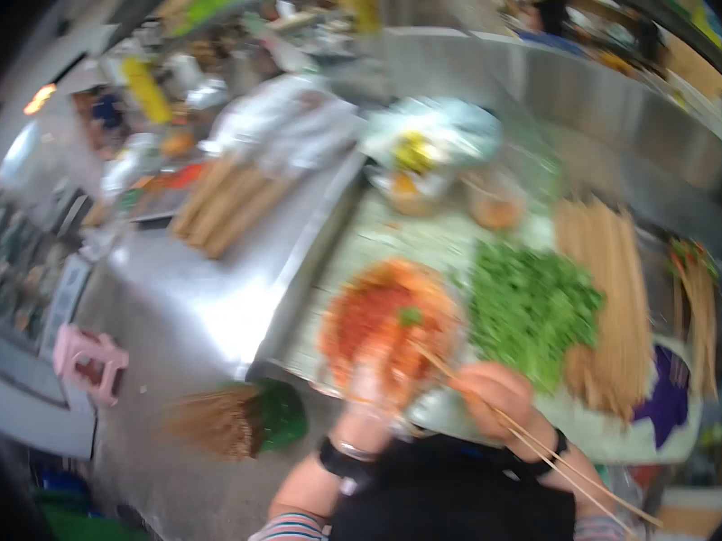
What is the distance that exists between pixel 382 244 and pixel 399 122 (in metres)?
0.242

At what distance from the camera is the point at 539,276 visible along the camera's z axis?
1.254 feet

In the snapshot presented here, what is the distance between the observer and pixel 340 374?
0.374m

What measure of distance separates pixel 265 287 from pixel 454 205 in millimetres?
397

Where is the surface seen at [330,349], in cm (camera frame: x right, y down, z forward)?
(-4.7, 11.9, 40.4)

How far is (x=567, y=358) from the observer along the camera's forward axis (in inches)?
13.10

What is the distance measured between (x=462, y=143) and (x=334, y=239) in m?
0.303

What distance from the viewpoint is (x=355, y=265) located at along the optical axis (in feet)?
1.713

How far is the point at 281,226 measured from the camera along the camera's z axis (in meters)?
0.487

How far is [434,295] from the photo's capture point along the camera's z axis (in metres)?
0.406

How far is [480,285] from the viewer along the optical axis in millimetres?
432

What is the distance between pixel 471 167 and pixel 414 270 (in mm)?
207

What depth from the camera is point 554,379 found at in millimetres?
331

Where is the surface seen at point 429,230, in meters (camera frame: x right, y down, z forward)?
(0.137, -0.081, 0.545)

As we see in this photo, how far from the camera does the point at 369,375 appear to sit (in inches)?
12.03

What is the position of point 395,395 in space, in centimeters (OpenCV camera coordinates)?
(4.0, 14.9, 30.3)

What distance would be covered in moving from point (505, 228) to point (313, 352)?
0.429 metres
